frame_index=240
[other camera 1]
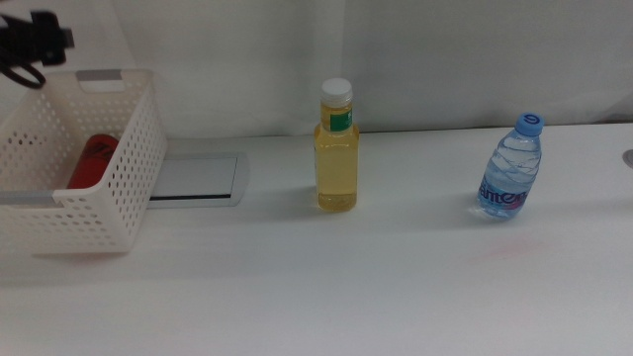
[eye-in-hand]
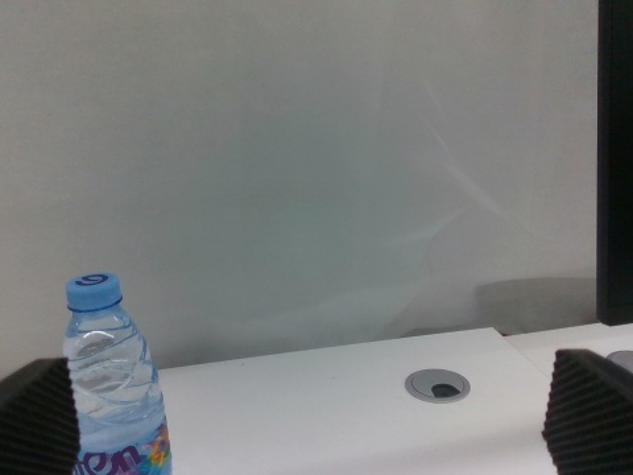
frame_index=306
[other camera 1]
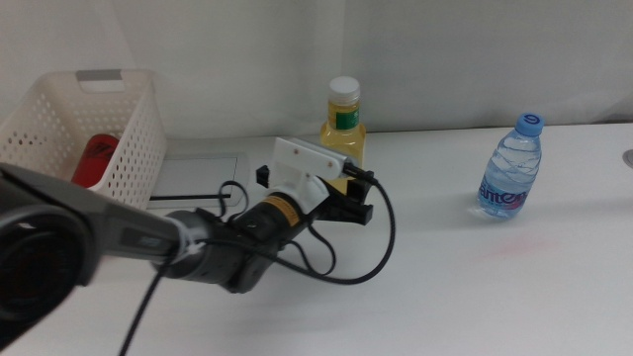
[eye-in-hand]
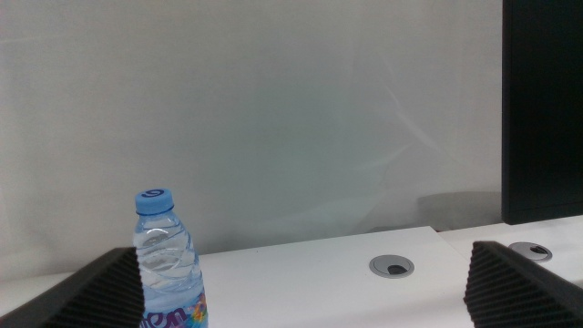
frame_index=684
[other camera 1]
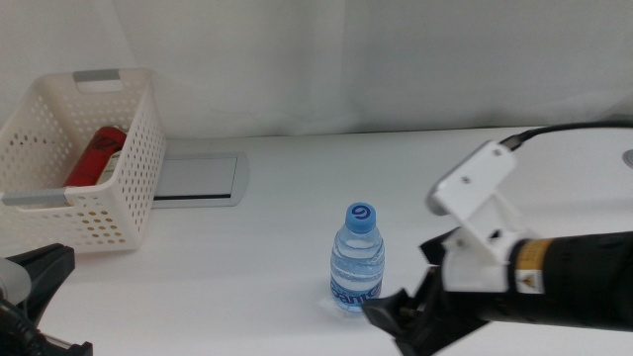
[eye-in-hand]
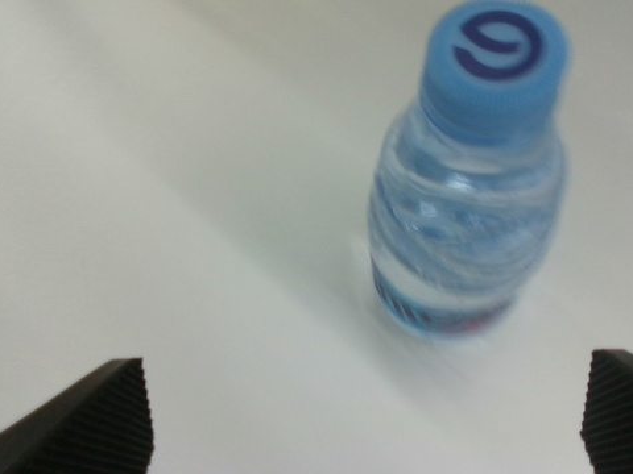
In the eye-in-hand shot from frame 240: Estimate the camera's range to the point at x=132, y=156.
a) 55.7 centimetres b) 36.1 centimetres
a)
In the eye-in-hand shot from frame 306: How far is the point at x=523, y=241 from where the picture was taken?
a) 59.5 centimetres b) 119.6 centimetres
a)
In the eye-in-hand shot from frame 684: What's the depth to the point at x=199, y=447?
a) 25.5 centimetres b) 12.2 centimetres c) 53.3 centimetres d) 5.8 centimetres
a)
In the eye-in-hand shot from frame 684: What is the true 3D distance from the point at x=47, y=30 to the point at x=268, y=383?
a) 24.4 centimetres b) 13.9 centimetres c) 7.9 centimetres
a)
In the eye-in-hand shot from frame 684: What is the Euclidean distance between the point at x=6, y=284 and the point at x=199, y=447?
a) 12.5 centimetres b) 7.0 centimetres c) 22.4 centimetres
a)
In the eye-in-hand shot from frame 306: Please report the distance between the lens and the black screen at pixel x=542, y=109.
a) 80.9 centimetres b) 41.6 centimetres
b)
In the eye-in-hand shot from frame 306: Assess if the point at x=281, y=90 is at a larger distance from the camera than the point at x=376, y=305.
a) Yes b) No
a)
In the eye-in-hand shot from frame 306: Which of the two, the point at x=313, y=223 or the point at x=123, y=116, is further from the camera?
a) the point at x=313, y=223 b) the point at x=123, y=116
a)
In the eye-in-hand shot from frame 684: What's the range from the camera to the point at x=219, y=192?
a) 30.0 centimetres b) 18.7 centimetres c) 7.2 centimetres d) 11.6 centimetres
a)
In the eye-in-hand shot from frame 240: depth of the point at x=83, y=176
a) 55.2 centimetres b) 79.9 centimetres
a)
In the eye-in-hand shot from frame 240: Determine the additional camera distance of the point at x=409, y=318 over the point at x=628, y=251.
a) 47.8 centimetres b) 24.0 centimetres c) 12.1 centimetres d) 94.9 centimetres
b)
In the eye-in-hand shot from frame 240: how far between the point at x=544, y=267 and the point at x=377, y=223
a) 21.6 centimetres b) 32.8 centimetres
a)
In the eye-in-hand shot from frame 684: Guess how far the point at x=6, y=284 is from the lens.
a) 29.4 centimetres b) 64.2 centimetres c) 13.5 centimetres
a)
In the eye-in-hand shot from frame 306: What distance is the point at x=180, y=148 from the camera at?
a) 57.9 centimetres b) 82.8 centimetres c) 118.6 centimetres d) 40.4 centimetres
a)
